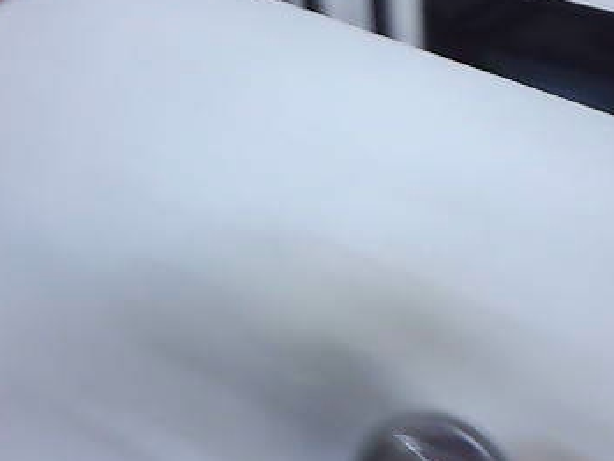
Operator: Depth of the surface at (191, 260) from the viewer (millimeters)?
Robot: 514 millimetres.
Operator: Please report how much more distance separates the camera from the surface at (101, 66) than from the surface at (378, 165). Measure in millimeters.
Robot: 113 millimetres.
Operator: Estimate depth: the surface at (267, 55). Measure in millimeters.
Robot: 650 millimetres.
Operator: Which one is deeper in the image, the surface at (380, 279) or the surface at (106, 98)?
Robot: The surface at (106, 98).
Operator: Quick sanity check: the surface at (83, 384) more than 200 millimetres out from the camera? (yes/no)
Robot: Yes.
